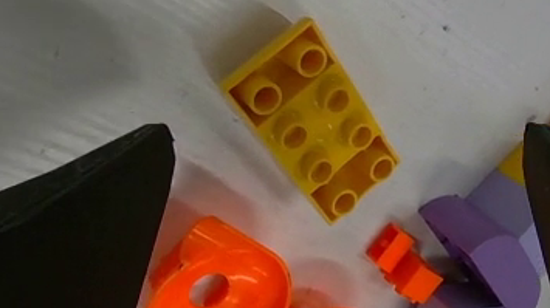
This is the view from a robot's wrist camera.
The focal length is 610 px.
The arm's lateral step to align the jaws with the yellow brick at <312, 116> is 1.0 cm to the left.
Ignoring sideways offset, the yellow brick at <312, 116> is ahead of the fingertips along the approach axis by 1.9 cm.
